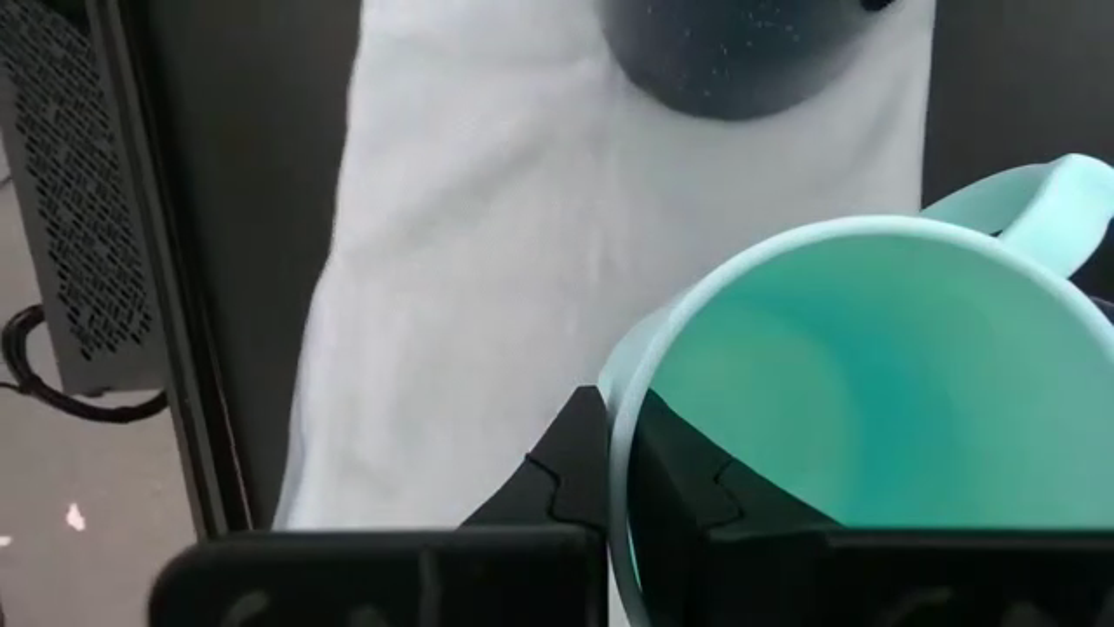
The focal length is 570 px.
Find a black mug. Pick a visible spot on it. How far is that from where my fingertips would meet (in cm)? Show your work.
Where the fingertips would meet: at (613, 417), depth ≈ 11.0 cm
Black mug: at (728, 58), depth ≈ 15.8 cm
Forward = object depth - fingertip depth = 15.8 - 11.0 = 4.8 cm
Right of the fingertips ≈ 3.7 cm
Down from the fingertips ≈ -9.3 cm
Distance = sqrt(forward^2 + right^2 + down^2) = sqrt(4.8^2 + 3.7^2 + (-9.3)^2) = 11.1 cm
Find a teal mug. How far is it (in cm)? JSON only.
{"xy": [883, 356], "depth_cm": 12.4}
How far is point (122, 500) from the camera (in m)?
1.239
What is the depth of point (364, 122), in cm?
19.9
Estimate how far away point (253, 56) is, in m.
0.368
